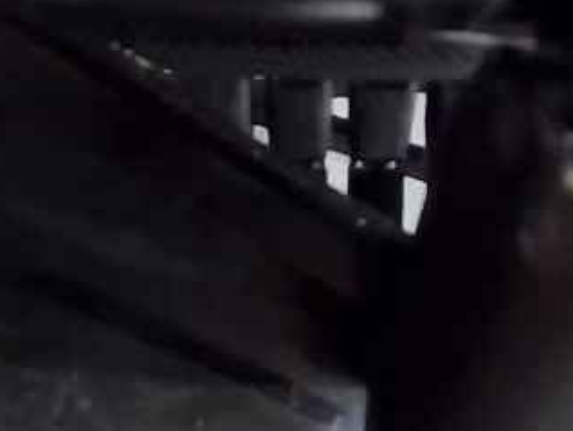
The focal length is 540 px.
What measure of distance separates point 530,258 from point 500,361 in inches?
0.45

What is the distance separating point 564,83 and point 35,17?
5.3cm

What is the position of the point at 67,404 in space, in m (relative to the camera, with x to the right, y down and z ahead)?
(-0.028, 0.025, 0.074)

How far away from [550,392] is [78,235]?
59mm

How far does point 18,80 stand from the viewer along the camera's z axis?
7.0 centimetres

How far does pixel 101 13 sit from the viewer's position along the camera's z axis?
54 mm

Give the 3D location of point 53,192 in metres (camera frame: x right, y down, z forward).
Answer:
(-0.030, -0.003, 0.073)

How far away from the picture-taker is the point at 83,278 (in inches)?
2.92

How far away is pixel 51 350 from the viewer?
0.242 ft

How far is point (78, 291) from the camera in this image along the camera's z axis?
0.244 feet

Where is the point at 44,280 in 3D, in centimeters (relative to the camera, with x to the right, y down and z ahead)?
(-3.2, 0.8, 7.4)

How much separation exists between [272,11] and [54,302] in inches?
1.91

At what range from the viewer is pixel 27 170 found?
7.2cm

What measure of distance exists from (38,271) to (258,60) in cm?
4.0

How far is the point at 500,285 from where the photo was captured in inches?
1.97

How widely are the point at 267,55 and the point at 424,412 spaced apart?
0.154 ft

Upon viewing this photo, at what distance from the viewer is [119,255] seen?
0.242 ft

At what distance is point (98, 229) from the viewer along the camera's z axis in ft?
0.240
